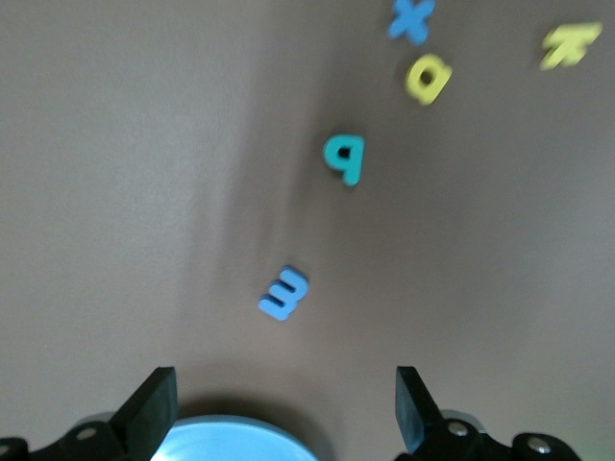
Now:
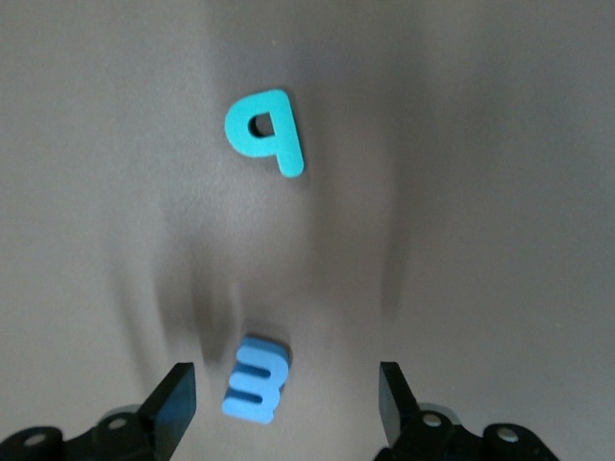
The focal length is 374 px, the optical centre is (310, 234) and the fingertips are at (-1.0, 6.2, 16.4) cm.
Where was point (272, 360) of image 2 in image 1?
[299, 283]
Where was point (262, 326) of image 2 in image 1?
[298, 262]
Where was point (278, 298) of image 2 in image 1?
[313, 249]
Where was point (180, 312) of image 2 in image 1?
[242, 238]
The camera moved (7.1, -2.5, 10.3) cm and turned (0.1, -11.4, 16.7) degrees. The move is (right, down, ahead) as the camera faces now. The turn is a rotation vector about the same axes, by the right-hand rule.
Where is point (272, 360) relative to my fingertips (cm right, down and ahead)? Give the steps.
Same point in image 1: (299, 283)
Lens distortion: small
With the camera's turn undone = (299, 283) rotated by (-0.1, 11.4, -16.7) degrees = (388, 275)
Disparity in x = 388 - 272 = 116 px
Pixels from centre = 388 - 310 = 78 px
Depth = (focal length * move right - pixels from centre * move ahead) / disparity = (374 * 7.1 - 78 * 10.3) / 116 = (2655.4 - 803.4) / 116 = 1852 / 116 = 16.0 cm
Right of the camera = (x - centre x) * depth / focal length = (272 - 310) * 16.0 / 374 = -1.6 cm
Down from the camera = (y - centre y) * depth / focal length = (360 - 234) * 16.0 / 374 = 5.4 cm
Offset = (right, down, depth) - fingertips = (-1.6, 5.4, 16.0) - (-1.0, 6.2, 16.4) = (-0.6, -0.8, -0.4) cm
Would closing now pinch that exact spot? yes
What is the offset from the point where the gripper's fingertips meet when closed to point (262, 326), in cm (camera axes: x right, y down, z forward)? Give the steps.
Same point in image 1: (298, 262)
Lens distortion: small
With the camera's turn undone = (298, 262) rotated by (-0.1, 11.4, -16.7) degrees = (381, 254)
Disparity in x = 381 - 262 = 119 px
Pixels from centre = 381 - 310 = 71 px
Depth = (focal length * move right - pixels from centre * move ahead) / disparity = (374 * 7.1 - 71 * 10.3) / 119 = (2655.4 - 731.3) / 119 = 1924.1 / 119 = 16.2 cm
Right of the camera = (x - centre x) * depth / focal length = (262 - 310) * 16.2 / 374 = -2.1 cm
Down from the camera = (y - centre y) * depth / focal length = (326 - 234) * 16.2 / 374 = 4.0 cm
Offset = (right, down, depth) - fingertips = (-2.1, 4.0, 16.2) - (-1.0, 6.2, 16.4) = (-1.1, -2.2, -0.2) cm
Would closing now pinch that exact spot? no
